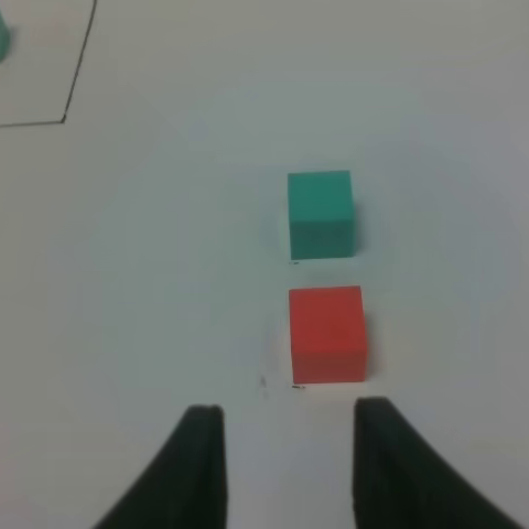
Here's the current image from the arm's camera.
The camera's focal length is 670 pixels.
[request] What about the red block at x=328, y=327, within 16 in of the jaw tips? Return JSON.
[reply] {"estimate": true}
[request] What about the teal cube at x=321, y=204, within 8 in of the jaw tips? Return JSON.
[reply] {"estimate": false}
